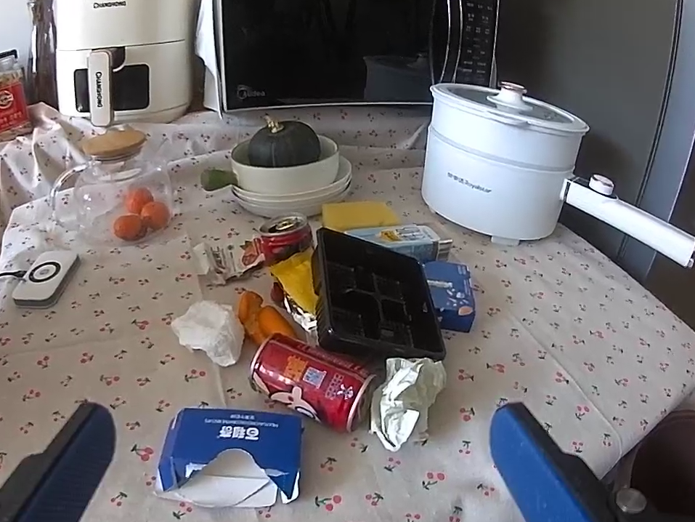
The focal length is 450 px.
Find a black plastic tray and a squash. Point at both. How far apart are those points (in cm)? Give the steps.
Black plastic tray: at (375, 308), depth ≈ 37.0 cm
Squash: at (277, 145), depth ≈ 57.1 cm
Offset across the image ≈ 22.3 cm
Depth offset = 57.1 - 37.0 = 20.1 cm
Total distance = √(offset across the image² + depth offset²) = √(22.3² + 20.1²) = 30.0 cm
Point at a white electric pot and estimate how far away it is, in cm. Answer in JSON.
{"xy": [503, 151], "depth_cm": 49.0}
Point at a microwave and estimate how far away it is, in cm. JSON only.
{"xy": [314, 23], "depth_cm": 55.9}
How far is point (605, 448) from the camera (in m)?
0.28
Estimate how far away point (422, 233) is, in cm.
50.1
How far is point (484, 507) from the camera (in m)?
0.26
